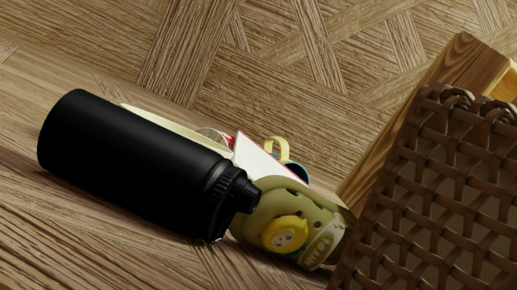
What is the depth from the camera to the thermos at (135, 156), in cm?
72.2
